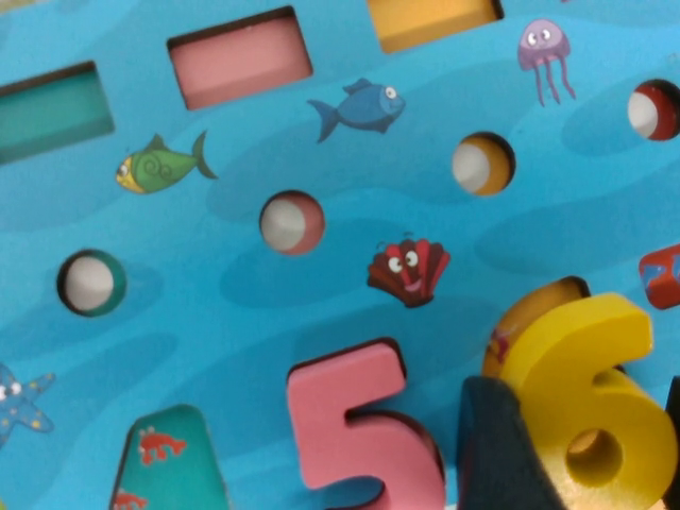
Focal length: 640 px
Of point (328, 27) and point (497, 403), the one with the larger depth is point (328, 27).
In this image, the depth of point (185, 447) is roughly 12.8 cm.
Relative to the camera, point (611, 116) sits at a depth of 13.0 cm.
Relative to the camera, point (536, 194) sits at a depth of 12.9 cm.
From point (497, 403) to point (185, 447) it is 6.3 cm.
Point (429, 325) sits 12.8 cm from the camera.
